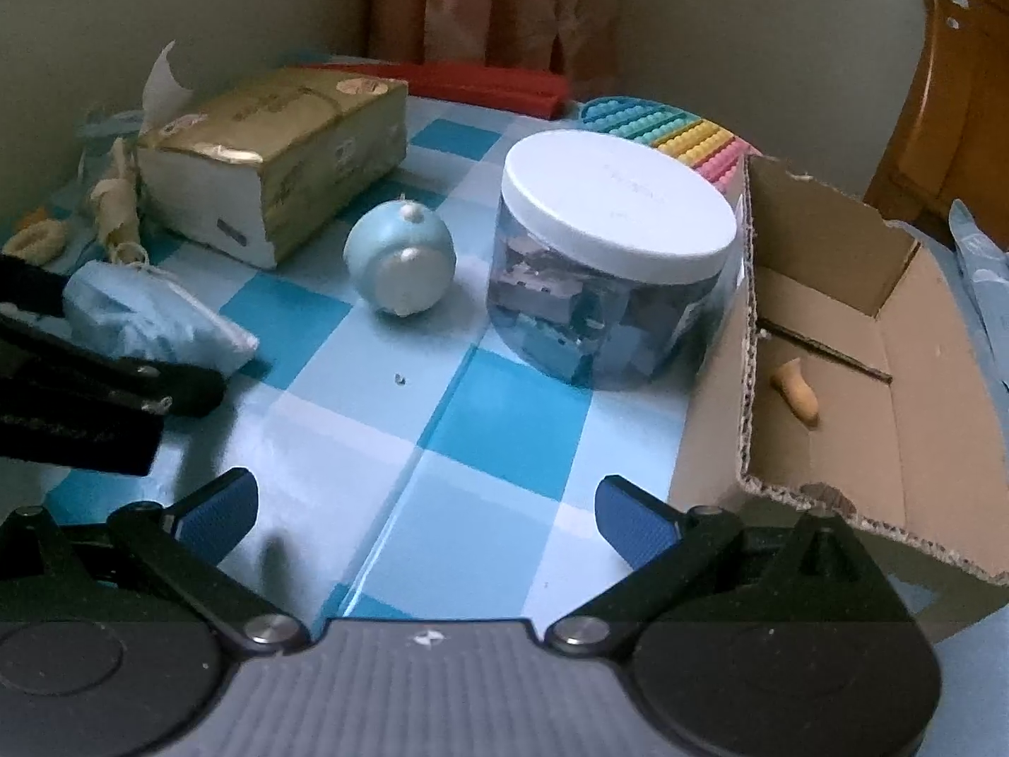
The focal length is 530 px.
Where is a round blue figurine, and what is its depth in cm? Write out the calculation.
Position in the image: (401, 263)
Endpoints: (375, 206), (427, 309)
Apparent size = √((427 − 375)² + (309 − 206)²) = 115 px
Real size ≈ 4.8 cm
Distance from the camera = focal length × real size ÷ apparent size = 530 × 4.8 ÷ 115 = 22.1 cm
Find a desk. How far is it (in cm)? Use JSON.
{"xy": [447, 436], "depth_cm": 19.2}
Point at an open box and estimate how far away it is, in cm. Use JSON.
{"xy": [871, 365], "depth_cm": 22.0}
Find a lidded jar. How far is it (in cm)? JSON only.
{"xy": [617, 259], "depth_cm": 16.7}
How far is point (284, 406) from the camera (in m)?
0.196
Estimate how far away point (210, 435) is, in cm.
18.4
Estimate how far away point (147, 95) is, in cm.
25.3
